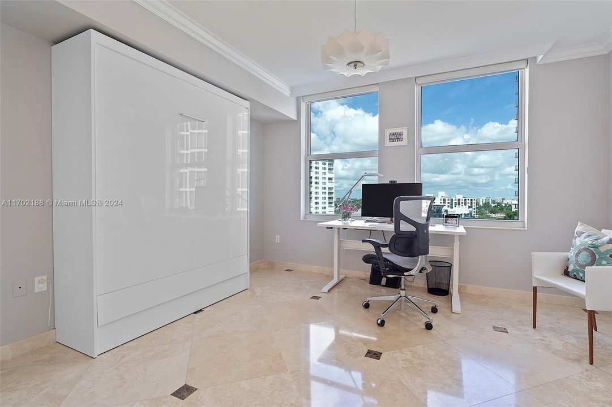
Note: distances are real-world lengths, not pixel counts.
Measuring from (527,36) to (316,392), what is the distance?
3.58m

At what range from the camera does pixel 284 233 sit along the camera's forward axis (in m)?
4.58

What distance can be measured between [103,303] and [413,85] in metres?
3.86

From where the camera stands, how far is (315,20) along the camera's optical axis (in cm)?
262

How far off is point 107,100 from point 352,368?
96.4 inches

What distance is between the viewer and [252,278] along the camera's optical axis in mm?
4004

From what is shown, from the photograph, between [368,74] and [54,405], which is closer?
[54,405]

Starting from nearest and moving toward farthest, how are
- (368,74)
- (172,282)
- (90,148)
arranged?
(90,148), (172,282), (368,74)

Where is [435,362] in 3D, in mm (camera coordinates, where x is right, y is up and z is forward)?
(869, -1065, 1987)

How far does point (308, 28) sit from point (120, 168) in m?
2.02

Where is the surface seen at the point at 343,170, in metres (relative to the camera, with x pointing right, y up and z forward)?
(0.54, 0.47, 4.32)

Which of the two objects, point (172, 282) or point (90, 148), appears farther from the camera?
point (172, 282)

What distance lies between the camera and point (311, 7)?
2426 millimetres

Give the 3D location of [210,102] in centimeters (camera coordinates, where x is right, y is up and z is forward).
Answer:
(-94, 100, 291)

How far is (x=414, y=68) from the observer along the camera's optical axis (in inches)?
140

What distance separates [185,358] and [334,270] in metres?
2.10

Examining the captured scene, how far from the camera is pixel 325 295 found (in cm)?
335

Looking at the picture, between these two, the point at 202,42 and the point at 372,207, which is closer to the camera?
the point at 202,42

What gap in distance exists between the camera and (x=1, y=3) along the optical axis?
1801 millimetres

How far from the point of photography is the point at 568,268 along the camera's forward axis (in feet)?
8.24

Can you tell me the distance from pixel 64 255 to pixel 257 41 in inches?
98.8

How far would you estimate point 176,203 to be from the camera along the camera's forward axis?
101 inches

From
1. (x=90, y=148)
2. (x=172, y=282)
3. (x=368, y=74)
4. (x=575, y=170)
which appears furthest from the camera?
(x=368, y=74)
